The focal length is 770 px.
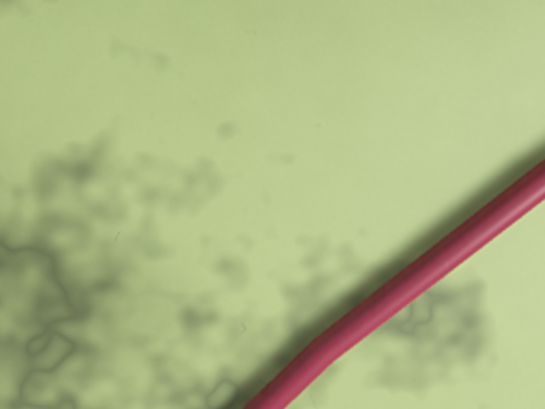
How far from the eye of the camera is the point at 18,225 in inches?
6.06

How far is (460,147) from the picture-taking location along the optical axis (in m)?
0.162

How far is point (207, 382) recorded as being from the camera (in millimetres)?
167

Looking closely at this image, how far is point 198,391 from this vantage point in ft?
0.548

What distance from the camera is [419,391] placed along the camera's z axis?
0.173 meters

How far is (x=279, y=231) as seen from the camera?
161 mm

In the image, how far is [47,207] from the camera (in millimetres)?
154
